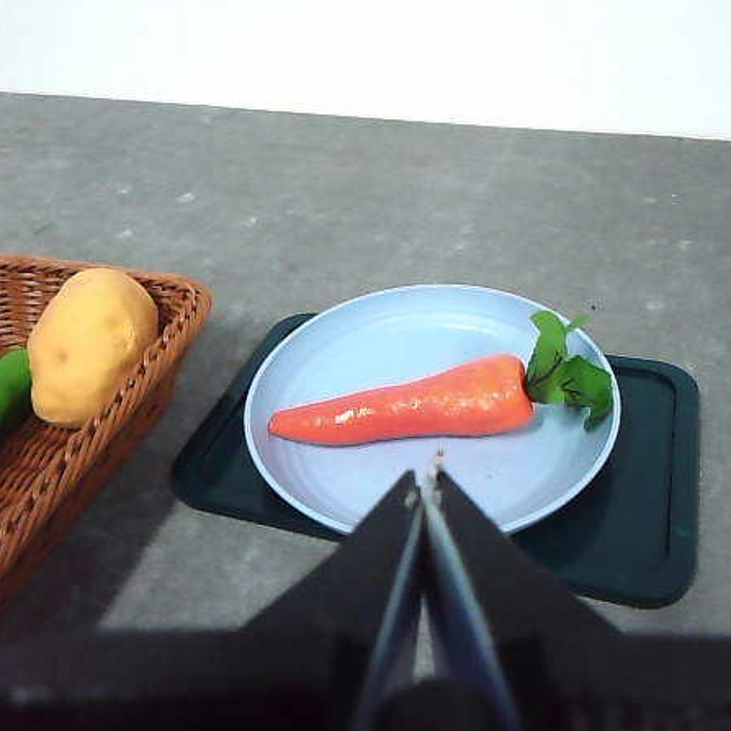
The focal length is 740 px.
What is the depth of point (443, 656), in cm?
10.8
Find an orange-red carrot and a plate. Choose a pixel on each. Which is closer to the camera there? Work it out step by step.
Orange-red carrot: pixel (478, 398), depth ≈ 37.7 cm
Plate: pixel (398, 334), depth ≈ 45.6 cm
Comparison: 37.7 < 45.6
Answer: orange-red carrot
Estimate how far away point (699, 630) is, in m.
0.315
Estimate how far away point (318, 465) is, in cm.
38.6
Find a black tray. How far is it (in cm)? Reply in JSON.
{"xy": [618, 542], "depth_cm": 34.5}
